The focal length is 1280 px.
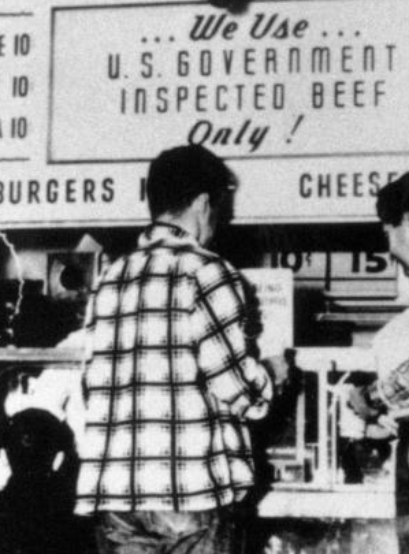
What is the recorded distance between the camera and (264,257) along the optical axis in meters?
4.38

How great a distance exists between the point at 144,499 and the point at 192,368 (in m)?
0.33

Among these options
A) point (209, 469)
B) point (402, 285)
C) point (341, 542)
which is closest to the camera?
point (209, 469)

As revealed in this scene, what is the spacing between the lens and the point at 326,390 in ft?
13.6

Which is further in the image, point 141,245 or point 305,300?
point 305,300

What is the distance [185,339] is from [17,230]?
4.84ft

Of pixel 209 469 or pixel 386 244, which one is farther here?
pixel 386 244

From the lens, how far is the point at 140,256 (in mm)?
3178

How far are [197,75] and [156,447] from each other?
1.64m

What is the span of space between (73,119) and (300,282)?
0.97m

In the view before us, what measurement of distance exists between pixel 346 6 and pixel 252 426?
4.65 feet

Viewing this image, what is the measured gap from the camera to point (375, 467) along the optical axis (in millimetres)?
4200

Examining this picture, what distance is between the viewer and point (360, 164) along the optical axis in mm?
4155

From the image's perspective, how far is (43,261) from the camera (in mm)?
4456

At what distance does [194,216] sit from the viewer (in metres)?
3.26

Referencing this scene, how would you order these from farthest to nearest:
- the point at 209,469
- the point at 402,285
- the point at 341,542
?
the point at 402,285 → the point at 341,542 → the point at 209,469

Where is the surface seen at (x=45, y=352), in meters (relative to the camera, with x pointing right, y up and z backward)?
(-0.54, -0.25, -4.32)

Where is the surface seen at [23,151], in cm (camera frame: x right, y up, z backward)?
(-61, 43, -434)

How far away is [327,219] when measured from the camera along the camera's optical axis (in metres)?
4.18

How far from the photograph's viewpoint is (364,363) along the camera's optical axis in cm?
412

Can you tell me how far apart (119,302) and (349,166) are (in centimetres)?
128

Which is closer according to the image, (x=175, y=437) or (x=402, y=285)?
(x=175, y=437)

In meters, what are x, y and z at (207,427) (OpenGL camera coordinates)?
(0.01, -0.36, -3.06)
